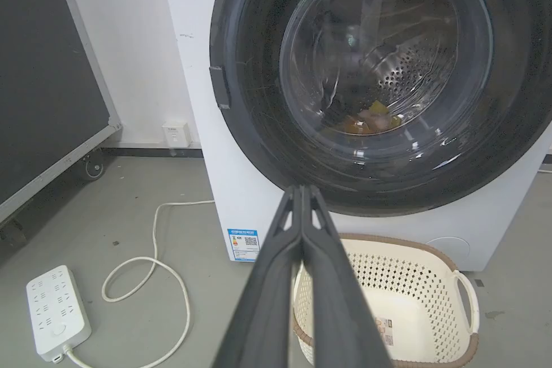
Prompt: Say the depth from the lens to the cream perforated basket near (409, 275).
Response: ~0.603m

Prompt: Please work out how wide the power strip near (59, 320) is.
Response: ~0.110m

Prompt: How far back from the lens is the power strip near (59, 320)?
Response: ~0.577m

